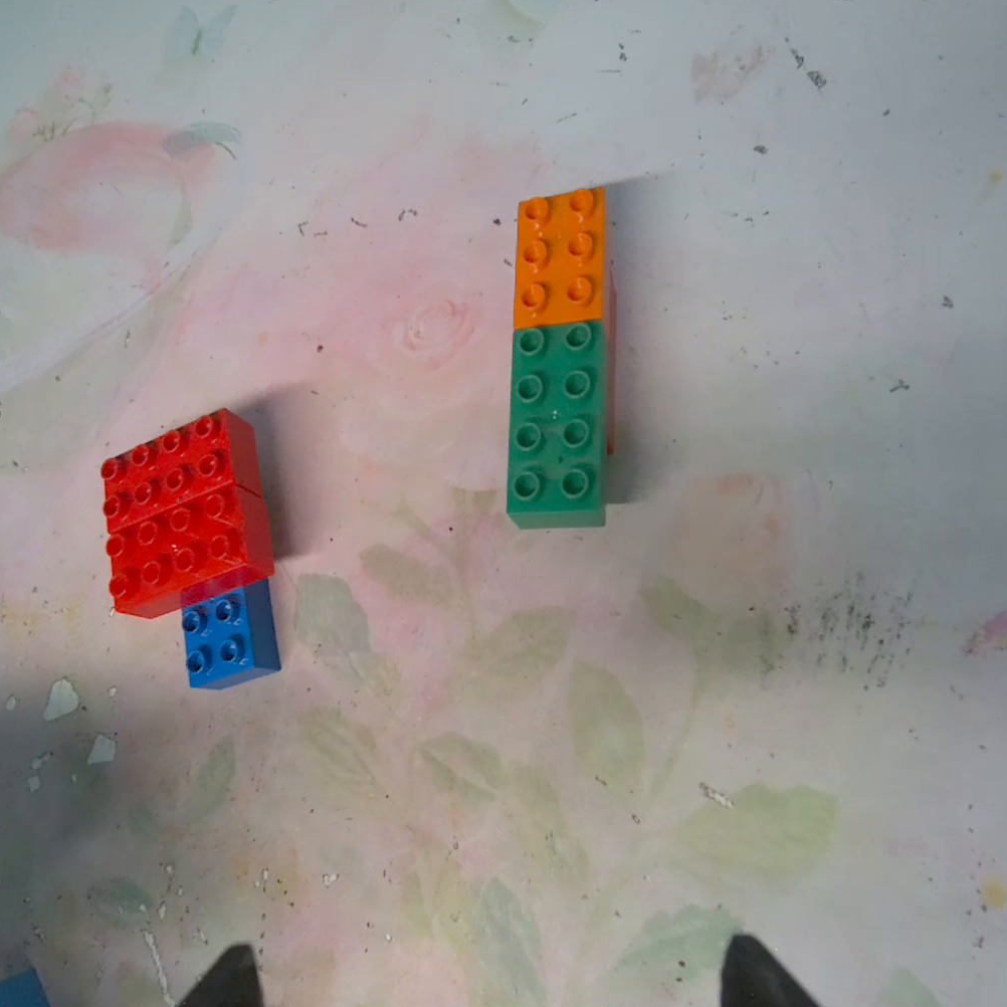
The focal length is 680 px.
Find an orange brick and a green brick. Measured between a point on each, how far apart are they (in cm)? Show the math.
Orange brick: pixel (562, 255), depth ~ 24.1 cm
Green brick: pixel (552, 426), depth ~ 23.2 cm
Gap in the image plane ~ 5.9 cm
Depth gap = 24.1 - 23.2 = 0.9 cm
Straight-line distance = sqrt(gap in the image plane**2 + depth gap**2) = sqrt(5.9**2 + 0.9**2) = 6.0 cm
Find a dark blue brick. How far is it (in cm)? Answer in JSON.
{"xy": [230, 637], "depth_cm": 27.7}
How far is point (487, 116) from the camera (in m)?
0.312
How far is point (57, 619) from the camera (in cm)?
34.0
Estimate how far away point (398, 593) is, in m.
0.283
